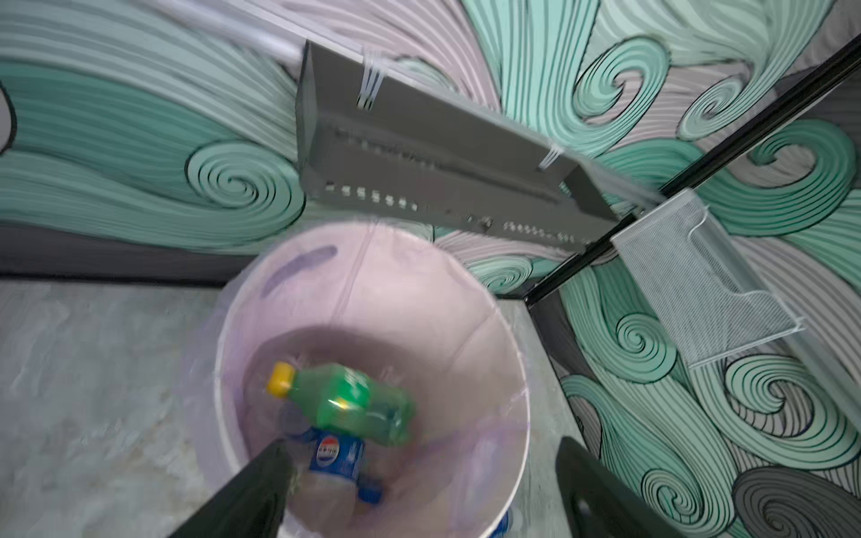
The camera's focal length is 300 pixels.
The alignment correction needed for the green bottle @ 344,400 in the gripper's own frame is 87 millimetres to the left and 182 millimetres down.
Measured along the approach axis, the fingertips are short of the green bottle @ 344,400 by 186 millimetres.
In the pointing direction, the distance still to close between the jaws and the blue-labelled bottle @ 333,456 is 158 millimetres.
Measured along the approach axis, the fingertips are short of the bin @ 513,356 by 180 millimetres.
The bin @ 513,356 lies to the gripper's right.
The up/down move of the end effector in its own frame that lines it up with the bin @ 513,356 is 119 millimetres down.
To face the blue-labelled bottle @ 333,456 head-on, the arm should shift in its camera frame down.
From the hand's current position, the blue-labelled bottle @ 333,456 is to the left.
